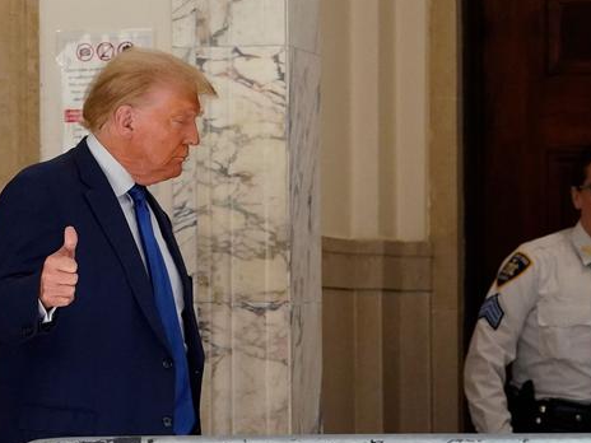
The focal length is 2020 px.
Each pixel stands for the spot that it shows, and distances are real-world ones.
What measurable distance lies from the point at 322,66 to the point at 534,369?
161cm

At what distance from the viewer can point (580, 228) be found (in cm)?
713

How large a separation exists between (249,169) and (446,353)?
251 centimetres

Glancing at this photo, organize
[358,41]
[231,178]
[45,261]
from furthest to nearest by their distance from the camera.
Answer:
[358,41] → [231,178] → [45,261]

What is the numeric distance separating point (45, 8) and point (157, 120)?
171cm

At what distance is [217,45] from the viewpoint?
618 cm

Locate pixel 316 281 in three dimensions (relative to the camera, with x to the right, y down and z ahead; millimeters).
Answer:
(67, 193, 6417)

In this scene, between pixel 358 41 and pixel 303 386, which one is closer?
pixel 303 386

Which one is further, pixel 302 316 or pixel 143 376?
pixel 302 316

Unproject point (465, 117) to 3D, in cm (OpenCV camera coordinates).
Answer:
(73, -44, 863)

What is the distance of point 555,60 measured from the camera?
8542 millimetres

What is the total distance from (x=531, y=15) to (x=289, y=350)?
294 centimetres

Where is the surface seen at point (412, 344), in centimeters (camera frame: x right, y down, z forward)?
(49, 51, 841)

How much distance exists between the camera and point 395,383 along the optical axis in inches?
332

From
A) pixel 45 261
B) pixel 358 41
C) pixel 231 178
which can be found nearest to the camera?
pixel 45 261

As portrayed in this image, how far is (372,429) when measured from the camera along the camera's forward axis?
8324 mm

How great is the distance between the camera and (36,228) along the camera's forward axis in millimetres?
4613

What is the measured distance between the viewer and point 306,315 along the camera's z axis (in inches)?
247

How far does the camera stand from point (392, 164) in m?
8.45

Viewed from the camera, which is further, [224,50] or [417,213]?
[417,213]

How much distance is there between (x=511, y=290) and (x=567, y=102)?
1705 mm

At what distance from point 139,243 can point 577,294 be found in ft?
8.58

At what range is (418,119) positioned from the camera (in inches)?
334
